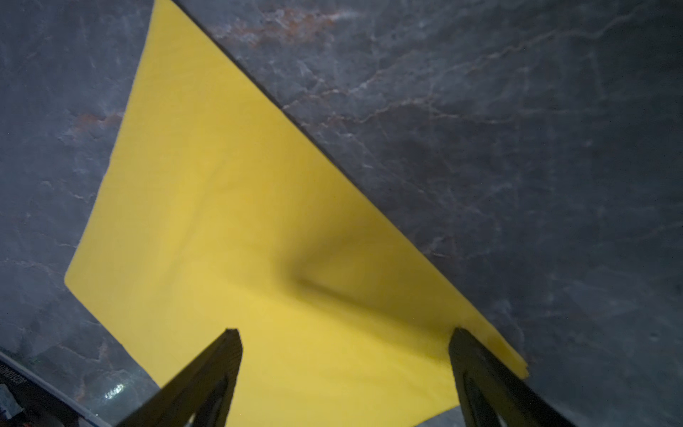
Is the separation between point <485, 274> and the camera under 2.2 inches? No
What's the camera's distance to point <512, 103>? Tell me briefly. Looks like 3.0 inches.
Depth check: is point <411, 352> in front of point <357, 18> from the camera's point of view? No
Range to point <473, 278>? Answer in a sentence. Its depth is about 3.5 inches.
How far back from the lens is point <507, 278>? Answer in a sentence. The depth is 3.4 inches.
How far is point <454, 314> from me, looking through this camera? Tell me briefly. Roughly 3.7 inches from the viewpoint.
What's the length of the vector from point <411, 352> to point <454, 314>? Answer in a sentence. I'd say 1.0 inches.
